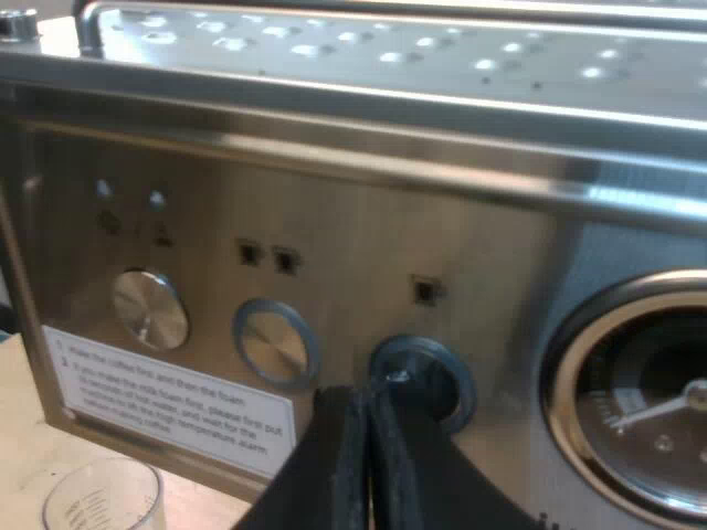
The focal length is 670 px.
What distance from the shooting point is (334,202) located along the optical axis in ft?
0.363

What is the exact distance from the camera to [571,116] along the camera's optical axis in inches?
3.64

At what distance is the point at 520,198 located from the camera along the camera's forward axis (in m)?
0.098

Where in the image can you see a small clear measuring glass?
(104, 497)

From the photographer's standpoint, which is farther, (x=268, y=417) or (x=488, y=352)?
(x=268, y=417)

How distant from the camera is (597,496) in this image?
114 millimetres

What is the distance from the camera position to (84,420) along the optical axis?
0.559 ft

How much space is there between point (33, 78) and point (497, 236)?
91mm

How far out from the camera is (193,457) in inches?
6.15

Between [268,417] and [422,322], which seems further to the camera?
[268,417]

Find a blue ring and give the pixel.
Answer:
(422, 381)

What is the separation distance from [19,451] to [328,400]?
46.3 centimetres

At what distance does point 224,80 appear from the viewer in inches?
4.38

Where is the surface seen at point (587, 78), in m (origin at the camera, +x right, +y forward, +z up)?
(0.035, 0.106, 0.031)

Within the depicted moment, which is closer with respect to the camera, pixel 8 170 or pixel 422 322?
pixel 422 322

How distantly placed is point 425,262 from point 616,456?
44 millimetres

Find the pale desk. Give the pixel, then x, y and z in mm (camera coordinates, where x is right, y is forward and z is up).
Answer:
[23, 464], at (-238, 478, -131)

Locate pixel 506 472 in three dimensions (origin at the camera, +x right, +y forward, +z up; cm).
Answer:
(2.5, 11.9, -3.4)

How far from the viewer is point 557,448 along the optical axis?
0.113m

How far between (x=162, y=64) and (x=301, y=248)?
3.9cm
